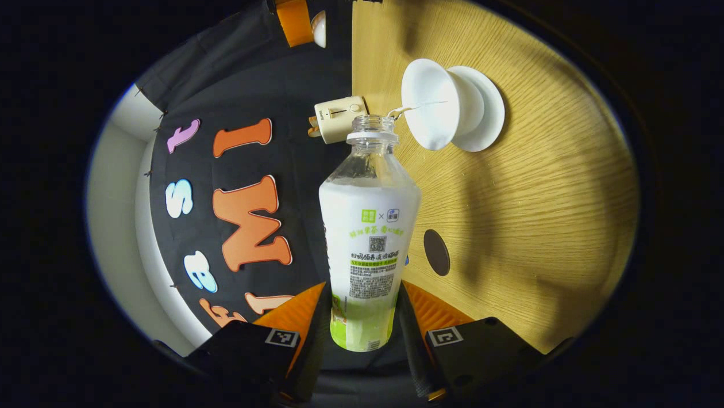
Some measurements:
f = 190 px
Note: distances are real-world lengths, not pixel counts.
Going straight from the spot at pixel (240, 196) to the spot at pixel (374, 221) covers 72.4 centimeters.
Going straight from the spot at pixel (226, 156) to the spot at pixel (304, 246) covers 57.1 centimeters.
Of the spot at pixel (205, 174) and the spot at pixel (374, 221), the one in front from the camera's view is the spot at pixel (374, 221).
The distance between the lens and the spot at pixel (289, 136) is 66.4 centimeters.
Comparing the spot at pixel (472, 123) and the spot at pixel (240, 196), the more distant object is the spot at pixel (240, 196).
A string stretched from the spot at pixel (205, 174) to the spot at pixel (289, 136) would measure 45.8 centimeters.
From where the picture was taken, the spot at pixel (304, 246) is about 62.4 centimeters away.
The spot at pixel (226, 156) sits 62.7 centimeters from the camera.
